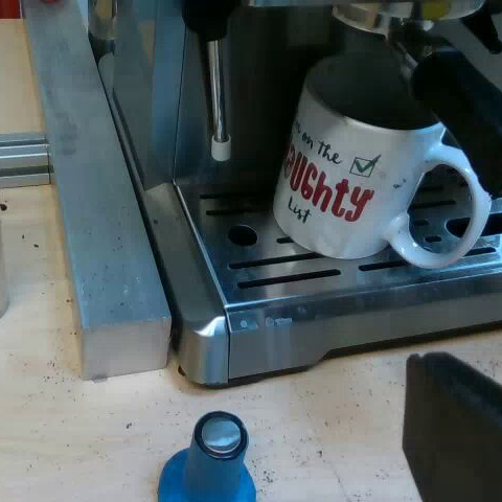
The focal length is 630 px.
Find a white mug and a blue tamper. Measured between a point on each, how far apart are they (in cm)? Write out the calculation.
White mug: pixel (350, 177), depth: about 34.4 cm
Blue tamper: pixel (210, 466), depth: about 28.1 cm
Difference across the image: about 15.8 cm
Depth difference = 34.4 - 28.1 = 6.3 cm
Distance = sqrt(difference across the image^2 + depth difference^2) = sqrt(15.8^2 + 6.3^2) = 17.0 cm
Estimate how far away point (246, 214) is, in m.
0.410
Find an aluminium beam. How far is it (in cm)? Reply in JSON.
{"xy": [89, 209], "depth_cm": 39.9}
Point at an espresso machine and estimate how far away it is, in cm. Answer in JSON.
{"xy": [152, 85], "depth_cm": 38.1}
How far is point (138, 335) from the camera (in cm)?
35.3
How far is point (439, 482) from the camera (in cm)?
10.6
